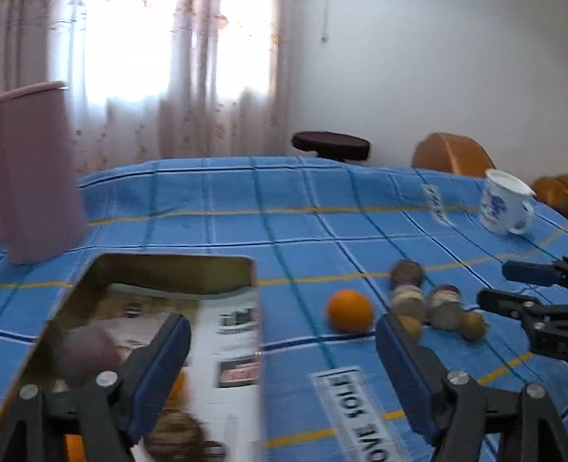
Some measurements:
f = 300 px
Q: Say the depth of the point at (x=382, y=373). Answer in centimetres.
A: around 19.4cm
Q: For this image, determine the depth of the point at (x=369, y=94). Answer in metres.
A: around 2.275m
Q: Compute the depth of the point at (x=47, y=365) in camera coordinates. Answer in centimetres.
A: around 13.6cm
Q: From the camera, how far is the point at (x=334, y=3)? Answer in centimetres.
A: around 200.4cm
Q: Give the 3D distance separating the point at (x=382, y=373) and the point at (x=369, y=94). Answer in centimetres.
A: around 252.7cm
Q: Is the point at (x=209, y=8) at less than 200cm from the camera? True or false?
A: true
